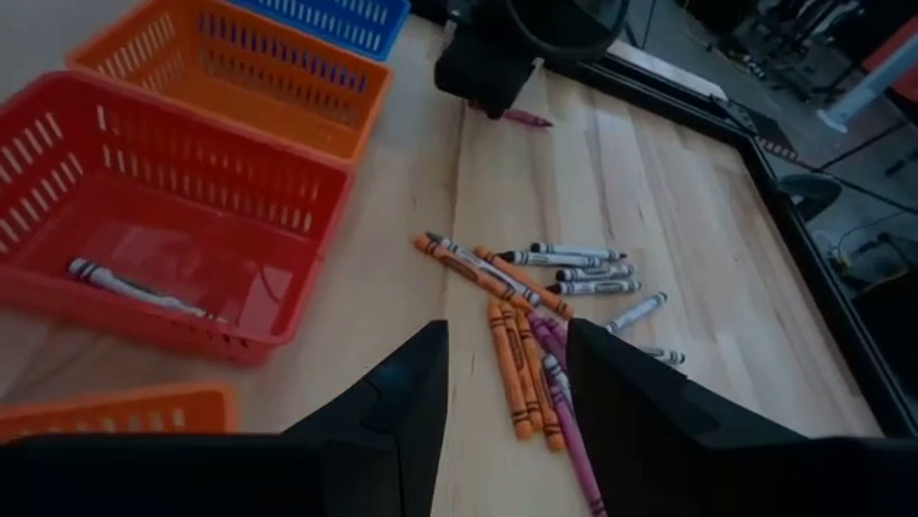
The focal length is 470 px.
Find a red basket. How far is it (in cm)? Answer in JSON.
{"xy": [151, 191], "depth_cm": 26.6}
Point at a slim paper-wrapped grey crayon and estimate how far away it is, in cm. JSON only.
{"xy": [610, 256], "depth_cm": 38.2}
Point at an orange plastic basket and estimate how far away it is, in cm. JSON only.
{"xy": [198, 50], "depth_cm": 32.7}
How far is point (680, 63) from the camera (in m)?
3.134
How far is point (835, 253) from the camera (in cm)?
238.0
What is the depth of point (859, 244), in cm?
254.4
